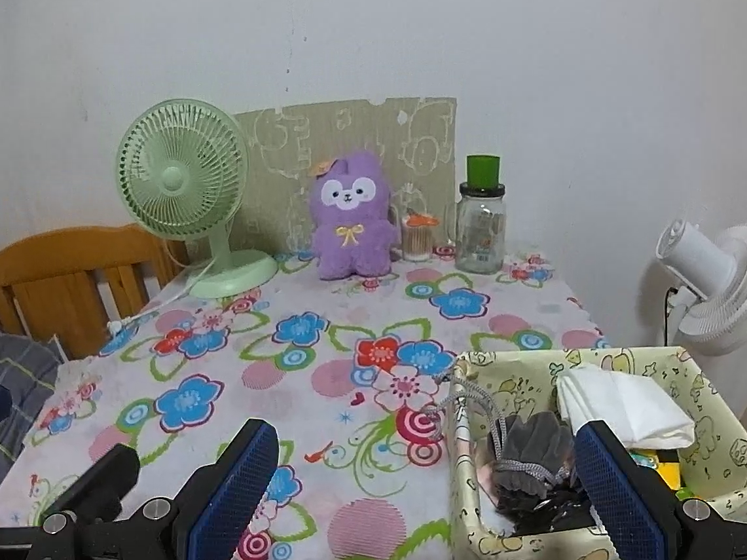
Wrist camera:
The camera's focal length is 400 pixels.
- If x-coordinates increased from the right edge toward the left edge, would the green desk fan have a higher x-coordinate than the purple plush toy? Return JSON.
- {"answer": "yes"}
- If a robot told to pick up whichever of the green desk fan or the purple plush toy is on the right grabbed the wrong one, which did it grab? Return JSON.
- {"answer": "the green desk fan"}
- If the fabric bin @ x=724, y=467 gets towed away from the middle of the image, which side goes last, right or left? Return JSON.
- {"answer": "left"}
